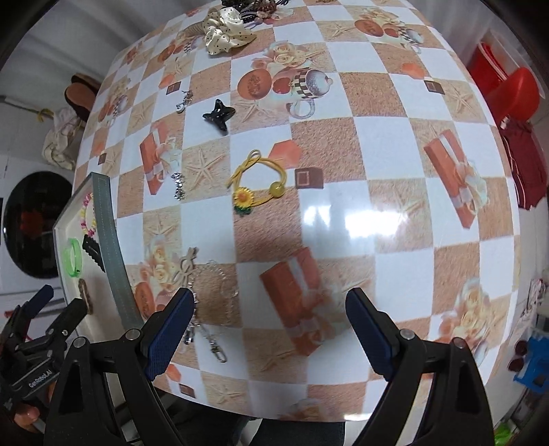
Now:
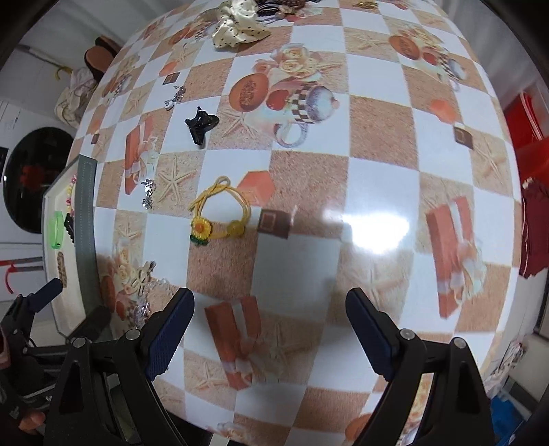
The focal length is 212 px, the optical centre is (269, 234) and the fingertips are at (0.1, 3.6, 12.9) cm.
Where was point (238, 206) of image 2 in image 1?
[274, 172]
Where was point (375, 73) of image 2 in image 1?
[353, 52]
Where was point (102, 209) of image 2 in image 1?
[125, 218]
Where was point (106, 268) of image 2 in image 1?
[139, 274]
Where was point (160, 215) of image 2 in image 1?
[195, 201]
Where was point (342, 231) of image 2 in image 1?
[366, 172]
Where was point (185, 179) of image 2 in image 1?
[215, 163]
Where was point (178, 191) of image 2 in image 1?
[211, 175]
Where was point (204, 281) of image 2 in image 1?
[255, 248]
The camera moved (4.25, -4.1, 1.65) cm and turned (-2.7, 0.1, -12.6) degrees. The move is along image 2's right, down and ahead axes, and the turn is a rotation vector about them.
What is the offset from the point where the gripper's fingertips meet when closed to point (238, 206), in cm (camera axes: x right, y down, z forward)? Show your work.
Match in image 1: (274, 172)
Lens distortion: small
Corrected for the turn = (274, 172) rotated by (2.7, -0.1, 12.6) degrees = (288, 164)
Shift in x = 288 - 238 = 50 px
Pixels from centre = 288 - 269 = 19 px
Depth = (focal length × move right - pixels from centre × move ahead) / shift = (212 × 4.25 - 19 × 1.65) / 50 = (901 - 31.35) / 50 = 869.65 / 50 = 17.4 cm
Right of the camera = (x - centre x) × depth / focal length = (238 - 269) × 17.4 / 212 = -2.5 cm
Down from the camera = (y - centre y) × depth / focal length = (206 - 234) × 17.4 / 212 = -2.3 cm
Offset = (right, down, depth) - fingertips = (-2.5, -2.3, 17.4) - (0.1, 3.6, 12.9) = (-2.6, -5.9, 4.5) cm
Between the fingers? no
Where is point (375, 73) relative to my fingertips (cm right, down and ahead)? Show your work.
Match in image 1: (353, 52)
Lens distortion: too large to triangulate
Depth by eye ≈ 14.4 cm
Right of the camera ≈ 10.6 cm
Down from the camera ≈ -16.0 cm
Offset = (right, down, depth) - fingertips = (10.6, -16.0, 14.4) - (0.1, 3.6, 12.9) = (10.5, -19.6, 1.5) cm
Between the fingers? no
